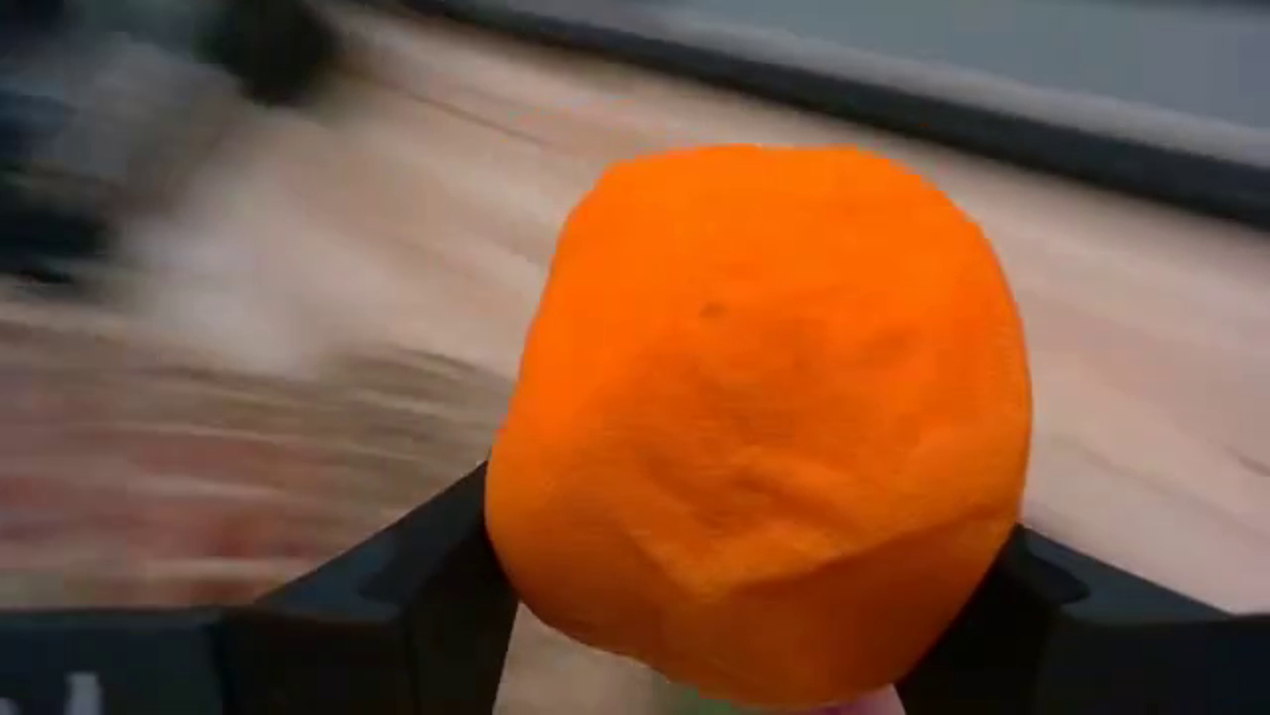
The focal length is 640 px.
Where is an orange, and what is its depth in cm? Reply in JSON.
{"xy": [764, 420], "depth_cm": 6.5}
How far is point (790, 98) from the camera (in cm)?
33.6
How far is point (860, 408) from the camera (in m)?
0.065
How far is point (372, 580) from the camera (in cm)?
6.1
